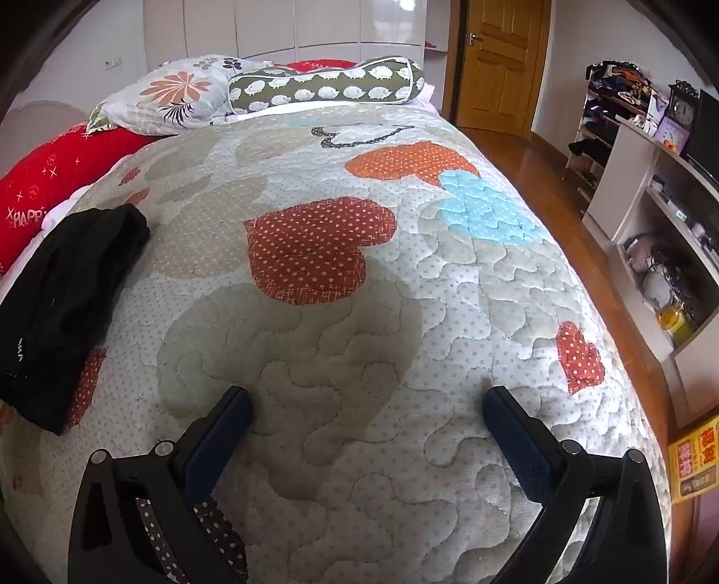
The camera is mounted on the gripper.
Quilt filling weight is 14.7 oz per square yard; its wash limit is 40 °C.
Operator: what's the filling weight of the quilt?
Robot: The quilt's filling weight is 14.7 oz per square yard.
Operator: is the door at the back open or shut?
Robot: shut
Operator: In the actual world, the spot at pixel column 581, row 327 is how far from the spot at pixel column 254, row 310? (Unit: centimeters) Use a full sentence.
Robot: The straight-line distance between the spot at pixel column 581, row 327 and the spot at pixel column 254, row 310 is 18.3 cm.
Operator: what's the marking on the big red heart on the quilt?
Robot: small white dots
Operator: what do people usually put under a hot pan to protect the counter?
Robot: a trivet
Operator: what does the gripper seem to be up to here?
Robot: It looks like it's about to handle the black garment or tidy the bed, though its jaws are empty right now.
Operator: What depth would a depth sensor at the camera report for the green roll pillow at column 324, row 88? (Unit: centimeters) Use a full sentence.
Robot: Seen from the camera, the green roll pillow at column 324, row 88 lies at a depth of 41.0 cm.
